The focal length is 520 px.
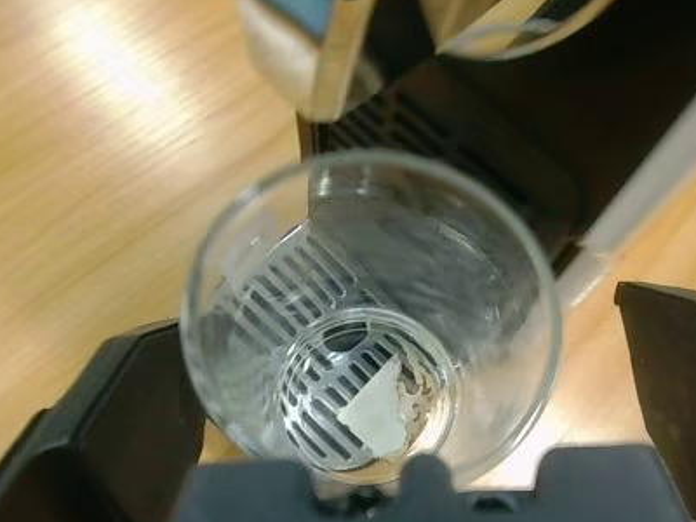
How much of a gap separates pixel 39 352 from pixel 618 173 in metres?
0.21

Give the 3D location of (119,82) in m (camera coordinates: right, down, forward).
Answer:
(-0.104, -0.080, 0.271)

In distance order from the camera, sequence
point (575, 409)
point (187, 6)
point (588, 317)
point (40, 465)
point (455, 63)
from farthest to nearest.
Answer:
1. point (187, 6)
2. point (588, 317)
3. point (575, 409)
4. point (455, 63)
5. point (40, 465)

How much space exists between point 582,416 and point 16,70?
29.6 centimetres

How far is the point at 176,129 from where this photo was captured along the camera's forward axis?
25.9 centimetres

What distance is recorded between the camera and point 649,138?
7.8 cm

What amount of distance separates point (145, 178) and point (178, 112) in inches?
1.52

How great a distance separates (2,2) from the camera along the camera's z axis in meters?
0.29

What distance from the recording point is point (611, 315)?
0.22 meters

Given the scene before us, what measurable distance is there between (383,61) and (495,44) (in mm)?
17

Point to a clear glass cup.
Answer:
[368, 317]

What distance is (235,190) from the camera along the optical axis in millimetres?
244

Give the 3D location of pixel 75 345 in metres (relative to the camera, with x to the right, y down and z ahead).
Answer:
(-0.102, 0.033, 0.207)

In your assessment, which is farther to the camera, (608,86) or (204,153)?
(204,153)

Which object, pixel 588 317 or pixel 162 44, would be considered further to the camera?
pixel 162 44

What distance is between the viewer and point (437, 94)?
0.339 ft

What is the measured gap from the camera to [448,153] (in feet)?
0.37

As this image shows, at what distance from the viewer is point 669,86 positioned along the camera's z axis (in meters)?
0.07
